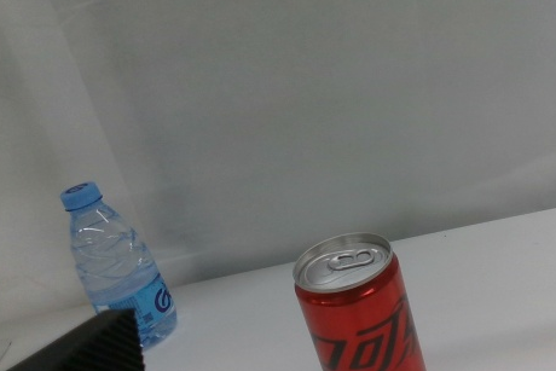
Estimate the straight-line distance from the gripper tips to the can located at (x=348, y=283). Answer in a sentence. -> The distance separating the can from the fingertips is 5.6 inches.
Is the gripper going to be short of the bottle even after moving 30 inches in the direction it points? -> nope
From the wrist camera, does the bottle show up left or right of the gripper? Answer in a sentence. -> The bottle lies to the gripper's left.
